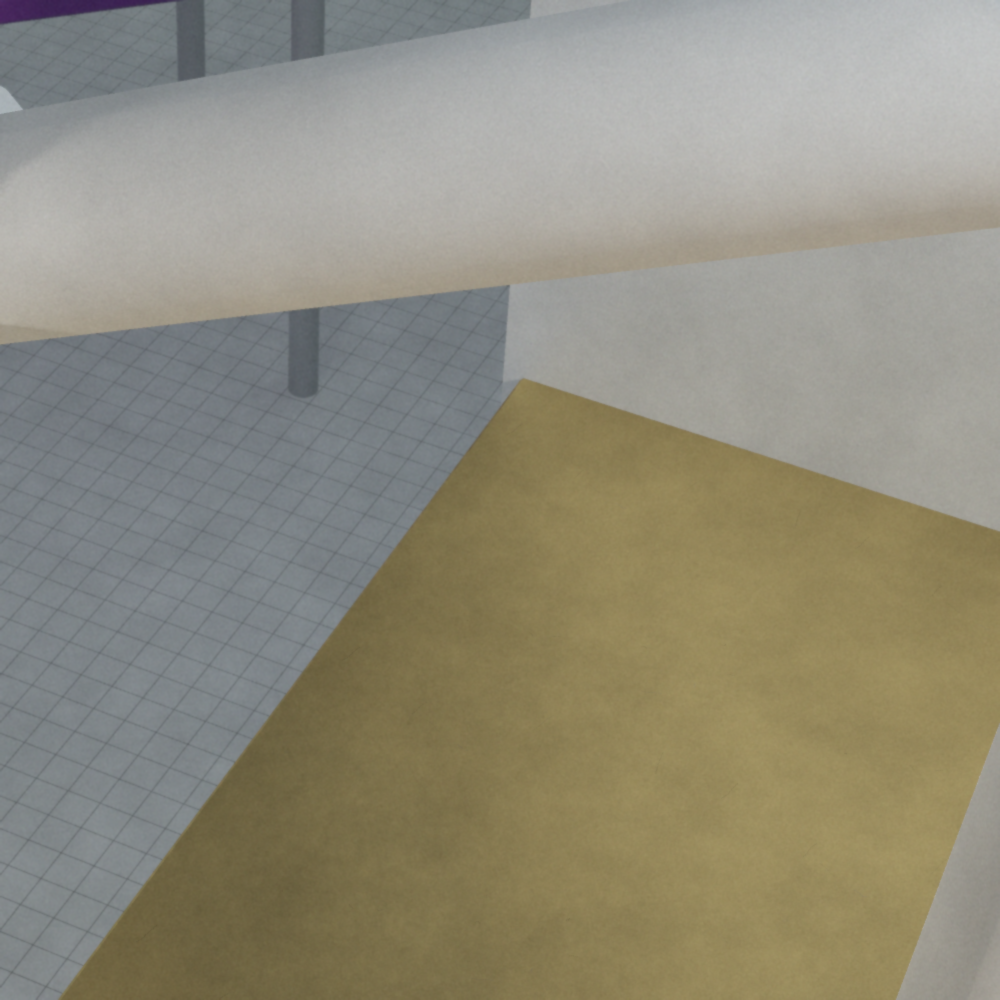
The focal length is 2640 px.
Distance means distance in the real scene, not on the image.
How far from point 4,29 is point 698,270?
1.73m

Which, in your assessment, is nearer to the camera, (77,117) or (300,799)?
(77,117)

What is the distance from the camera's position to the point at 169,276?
2.197 ft

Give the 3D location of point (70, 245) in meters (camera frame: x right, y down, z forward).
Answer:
(-0.110, -0.065, 0.679)

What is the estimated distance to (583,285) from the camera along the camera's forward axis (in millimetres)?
1374

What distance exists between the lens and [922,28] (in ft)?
1.80

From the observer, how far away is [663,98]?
0.58 m

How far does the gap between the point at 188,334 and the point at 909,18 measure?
6.495 ft

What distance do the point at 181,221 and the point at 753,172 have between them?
0.16 meters

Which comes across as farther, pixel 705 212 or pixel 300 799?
pixel 300 799

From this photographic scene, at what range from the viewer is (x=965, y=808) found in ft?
3.95

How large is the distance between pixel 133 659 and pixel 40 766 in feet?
0.45

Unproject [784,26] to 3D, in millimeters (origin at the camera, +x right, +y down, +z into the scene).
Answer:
(61, -102, 570)

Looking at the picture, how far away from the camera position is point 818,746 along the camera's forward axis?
1.23 meters

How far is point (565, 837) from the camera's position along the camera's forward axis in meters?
1.18

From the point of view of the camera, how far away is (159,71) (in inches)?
112.03

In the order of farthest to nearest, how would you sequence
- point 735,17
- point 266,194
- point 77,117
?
point 77,117
point 266,194
point 735,17

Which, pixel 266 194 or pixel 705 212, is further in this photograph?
pixel 266 194

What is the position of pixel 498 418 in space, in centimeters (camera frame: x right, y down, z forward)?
(-0.1, -4.3, 140.1)

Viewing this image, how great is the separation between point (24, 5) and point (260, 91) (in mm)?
1478

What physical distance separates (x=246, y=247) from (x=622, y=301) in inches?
28.76

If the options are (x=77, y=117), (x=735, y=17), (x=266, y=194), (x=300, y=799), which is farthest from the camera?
(x=300, y=799)

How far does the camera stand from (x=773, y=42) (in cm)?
56.9
